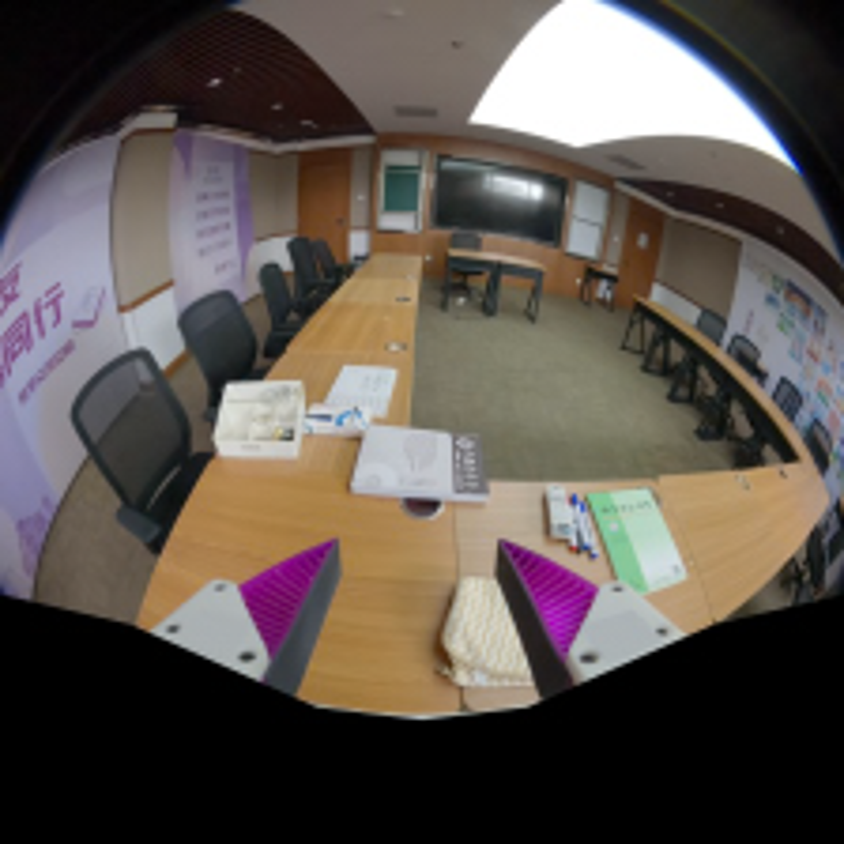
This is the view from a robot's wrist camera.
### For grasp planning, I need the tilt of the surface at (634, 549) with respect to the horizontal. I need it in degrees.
1

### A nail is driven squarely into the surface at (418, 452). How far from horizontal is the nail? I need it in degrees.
89

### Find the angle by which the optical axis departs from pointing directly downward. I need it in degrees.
53

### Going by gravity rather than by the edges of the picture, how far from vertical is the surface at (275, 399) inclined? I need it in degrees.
63

